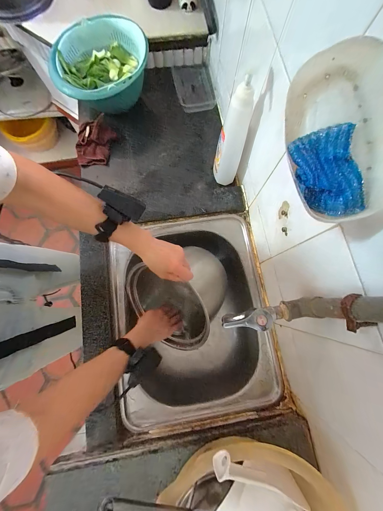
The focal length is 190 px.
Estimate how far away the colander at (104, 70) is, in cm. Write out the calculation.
Edge pixels: (48, 64), (146, 64)
Real size ≈ 28.1 cm
Size in the image = 146 - 48 = 98 px
Depth = focal length * real size / size in the image = 190 * 28.1 / 98 = 54.5 cm
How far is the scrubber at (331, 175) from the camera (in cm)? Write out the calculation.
Edge pixels: (320, 128), (333, 217)
Real size ≈ 8.9 cm
Size in the image = sqrt((333 - 320)^2 + (217 - 128)^2) = 90 px
Depth = focal length * real size / size in the image = 190 * 8.9 / 90 = 18.8 cm
